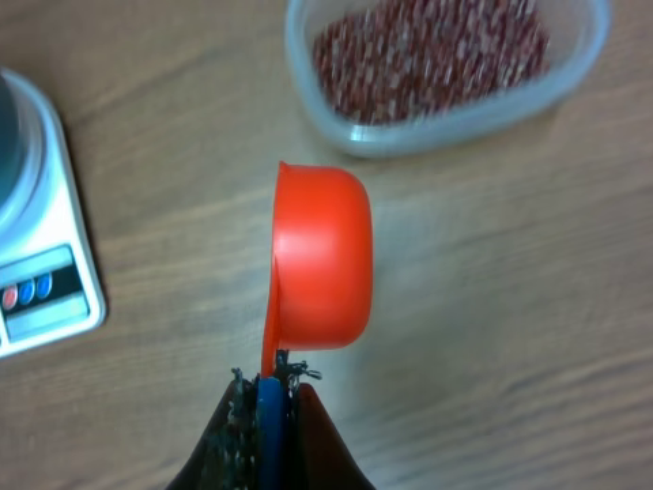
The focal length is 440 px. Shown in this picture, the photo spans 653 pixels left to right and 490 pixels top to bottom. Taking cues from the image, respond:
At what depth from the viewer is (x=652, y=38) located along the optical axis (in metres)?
0.304

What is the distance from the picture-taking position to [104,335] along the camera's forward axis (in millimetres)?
307

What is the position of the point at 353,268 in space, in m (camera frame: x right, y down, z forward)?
(0.006, 0.006, 0.107)

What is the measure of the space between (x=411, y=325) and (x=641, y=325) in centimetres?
13.5

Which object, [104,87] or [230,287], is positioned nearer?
[230,287]

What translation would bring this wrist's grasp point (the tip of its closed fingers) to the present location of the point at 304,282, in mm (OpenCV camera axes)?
(4, -26, 9)

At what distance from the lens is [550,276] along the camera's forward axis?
0.292m

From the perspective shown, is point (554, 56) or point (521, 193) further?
point (521, 193)

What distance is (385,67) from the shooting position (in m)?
0.269

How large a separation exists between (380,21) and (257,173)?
125 millimetres

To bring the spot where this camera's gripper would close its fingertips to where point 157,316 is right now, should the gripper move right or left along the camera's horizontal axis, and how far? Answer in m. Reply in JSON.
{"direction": "left", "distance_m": 0.112}

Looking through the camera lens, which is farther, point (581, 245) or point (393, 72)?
point (581, 245)

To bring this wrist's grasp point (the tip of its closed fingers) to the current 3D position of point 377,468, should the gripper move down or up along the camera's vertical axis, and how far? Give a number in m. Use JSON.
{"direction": "down", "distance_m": 0.108}

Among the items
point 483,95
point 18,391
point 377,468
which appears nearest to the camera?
point 483,95

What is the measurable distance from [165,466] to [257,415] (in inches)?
10.65

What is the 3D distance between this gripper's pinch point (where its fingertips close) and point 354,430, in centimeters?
21.4

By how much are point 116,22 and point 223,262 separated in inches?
8.42

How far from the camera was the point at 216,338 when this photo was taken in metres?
0.301

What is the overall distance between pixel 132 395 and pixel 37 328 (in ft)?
0.272

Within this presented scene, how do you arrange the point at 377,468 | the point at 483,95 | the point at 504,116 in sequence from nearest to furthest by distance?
1. the point at 504,116
2. the point at 483,95
3. the point at 377,468

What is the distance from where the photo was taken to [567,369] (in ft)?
0.934

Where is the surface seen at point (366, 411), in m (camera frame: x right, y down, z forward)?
(0.025, 0.108, 0.289)

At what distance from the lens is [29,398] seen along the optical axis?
0.305 meters

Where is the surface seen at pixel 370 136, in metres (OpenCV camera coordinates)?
(0.023, -0.057, 0.236)

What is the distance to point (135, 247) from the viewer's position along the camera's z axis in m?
0.313

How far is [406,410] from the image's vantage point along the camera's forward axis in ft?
0.945

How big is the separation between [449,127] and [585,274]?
0.136 metres
